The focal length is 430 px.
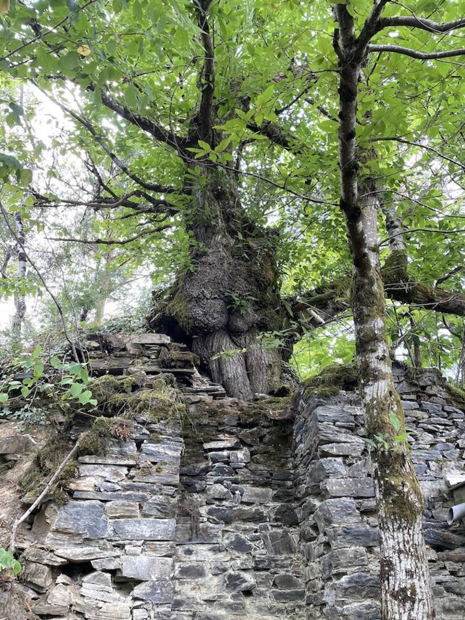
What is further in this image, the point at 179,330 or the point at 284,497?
the point at 179,330

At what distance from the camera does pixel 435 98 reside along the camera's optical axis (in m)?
4.01

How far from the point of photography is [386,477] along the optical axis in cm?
251

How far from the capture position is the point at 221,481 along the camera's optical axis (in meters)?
3.77

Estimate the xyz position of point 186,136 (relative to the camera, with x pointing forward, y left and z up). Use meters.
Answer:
(5.72, 0.62, 2.32)

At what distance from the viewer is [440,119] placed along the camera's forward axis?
11.0ft

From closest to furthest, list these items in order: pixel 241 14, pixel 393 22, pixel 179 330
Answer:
pixel 393 22 < pixel 241 14 < pixel 179 330

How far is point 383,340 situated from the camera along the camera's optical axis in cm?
300

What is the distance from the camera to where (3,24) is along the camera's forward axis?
186 centimetres

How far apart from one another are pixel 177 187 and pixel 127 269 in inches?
103

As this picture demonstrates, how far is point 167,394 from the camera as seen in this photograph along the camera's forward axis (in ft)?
12.3

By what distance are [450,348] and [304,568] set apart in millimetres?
3169

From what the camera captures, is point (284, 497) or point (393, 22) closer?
point (393, 22)

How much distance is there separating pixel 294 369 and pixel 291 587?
2.66 m

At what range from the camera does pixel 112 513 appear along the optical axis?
116 inches

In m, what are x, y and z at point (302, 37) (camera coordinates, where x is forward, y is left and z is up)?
(3.38, -0.55, 2.15)

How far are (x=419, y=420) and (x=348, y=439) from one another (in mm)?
829

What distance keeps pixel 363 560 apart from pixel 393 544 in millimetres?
752

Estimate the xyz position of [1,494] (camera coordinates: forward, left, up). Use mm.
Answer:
(3205, 1732, -1385)

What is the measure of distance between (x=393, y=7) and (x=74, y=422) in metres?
3.74

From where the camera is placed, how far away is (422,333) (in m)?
5.12

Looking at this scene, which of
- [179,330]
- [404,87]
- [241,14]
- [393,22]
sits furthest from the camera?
[179,330]
